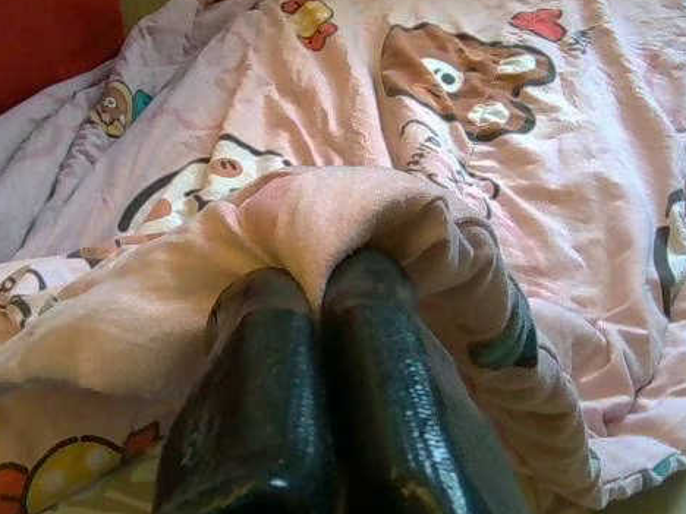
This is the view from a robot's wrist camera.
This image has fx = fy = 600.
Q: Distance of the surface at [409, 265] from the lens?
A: 102 mm
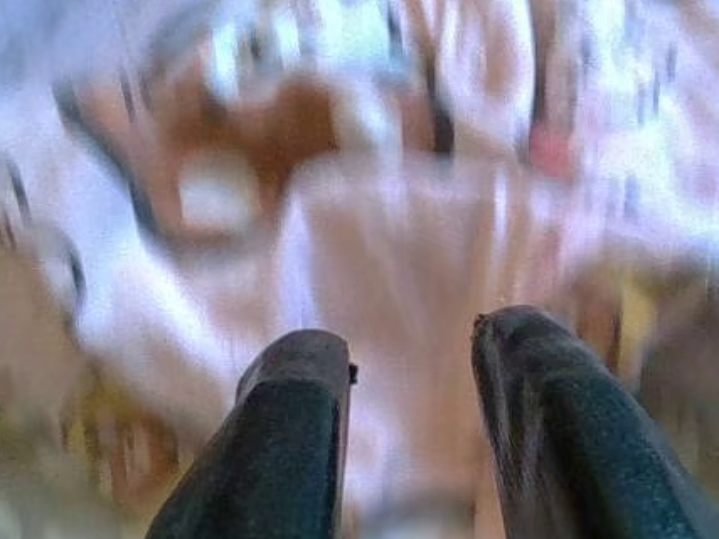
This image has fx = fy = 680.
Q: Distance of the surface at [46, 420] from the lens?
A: 340 mm
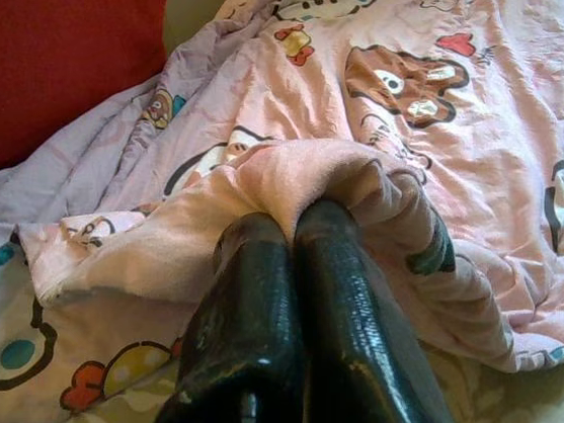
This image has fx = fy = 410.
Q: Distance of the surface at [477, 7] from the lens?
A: 768 mm
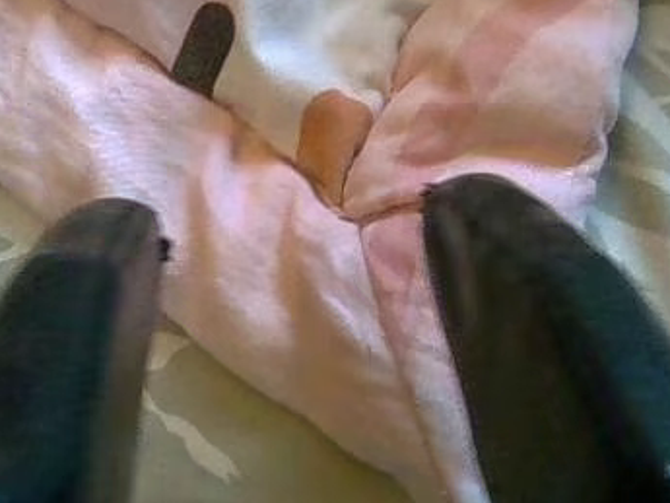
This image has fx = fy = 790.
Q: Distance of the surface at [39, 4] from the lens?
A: 179 mm
